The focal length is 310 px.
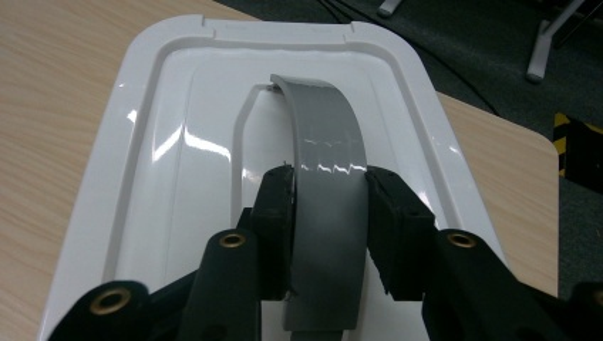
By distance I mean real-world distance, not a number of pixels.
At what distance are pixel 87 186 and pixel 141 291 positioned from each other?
0.183m

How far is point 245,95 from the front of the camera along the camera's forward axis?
26.7 centimetres

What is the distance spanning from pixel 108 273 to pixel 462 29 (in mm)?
1789

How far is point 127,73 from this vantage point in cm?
25.6

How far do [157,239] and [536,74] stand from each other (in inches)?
65.25

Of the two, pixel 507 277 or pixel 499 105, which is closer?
pixel 507 277

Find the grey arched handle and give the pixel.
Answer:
[326, 142]

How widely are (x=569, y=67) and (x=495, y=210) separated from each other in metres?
1.680

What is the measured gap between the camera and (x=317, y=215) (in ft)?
0.355

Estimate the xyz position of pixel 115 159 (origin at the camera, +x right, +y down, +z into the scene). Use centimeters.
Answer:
(-13.1, -0.8, 21.8)

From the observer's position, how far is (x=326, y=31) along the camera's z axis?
0.996ft

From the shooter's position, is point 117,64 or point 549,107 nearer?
point 117,64

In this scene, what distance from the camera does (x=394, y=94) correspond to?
0.946ft

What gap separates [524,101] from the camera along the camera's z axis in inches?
50.49

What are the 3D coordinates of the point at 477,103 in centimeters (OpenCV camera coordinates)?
(72.1, -27.9, 125.0)

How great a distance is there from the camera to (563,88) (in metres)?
1.358

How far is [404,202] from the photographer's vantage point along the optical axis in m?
0.087

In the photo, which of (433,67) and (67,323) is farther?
(433,67)
